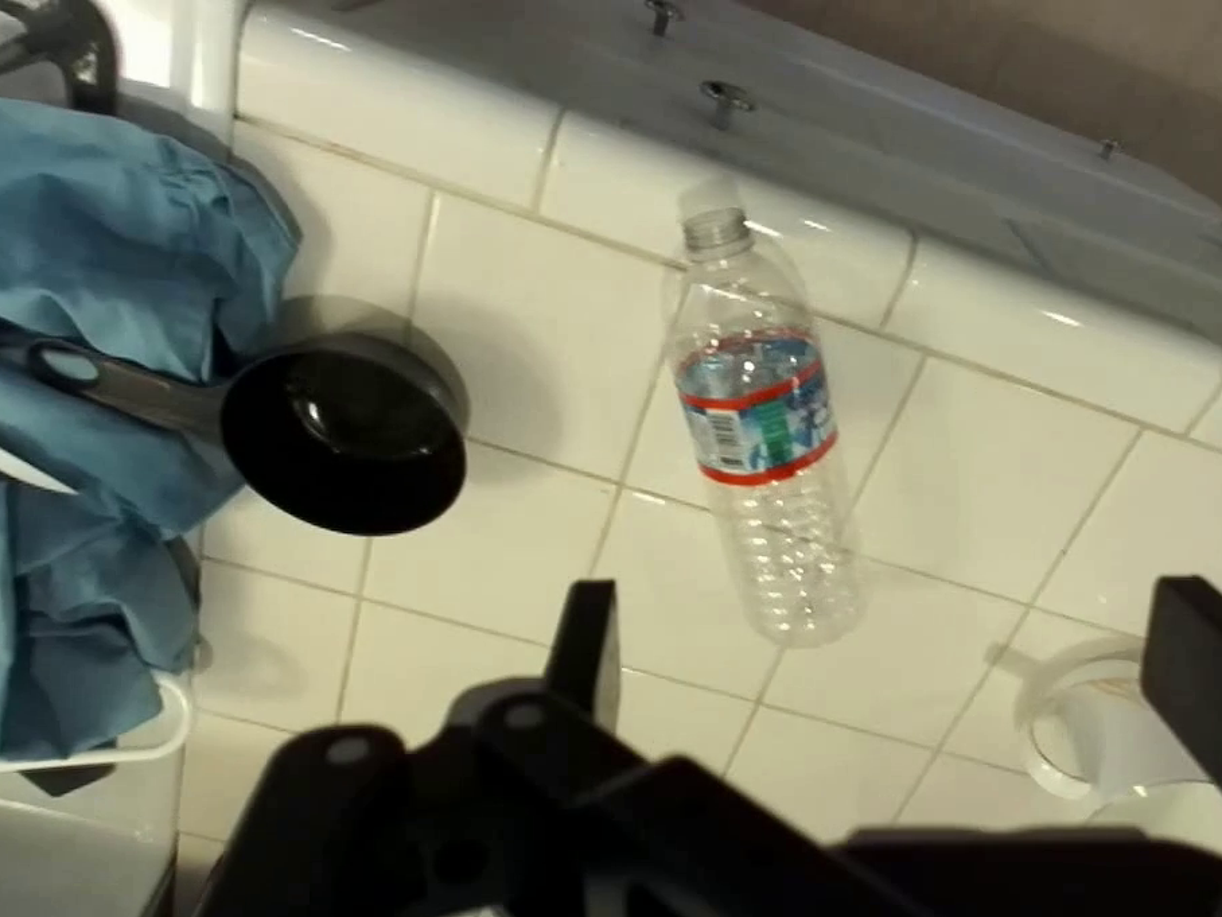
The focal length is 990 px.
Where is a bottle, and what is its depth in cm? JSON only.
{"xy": [765, 416], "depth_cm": 39.5}
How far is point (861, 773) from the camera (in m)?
0.589
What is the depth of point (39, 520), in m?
0.421
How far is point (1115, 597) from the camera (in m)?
0.517
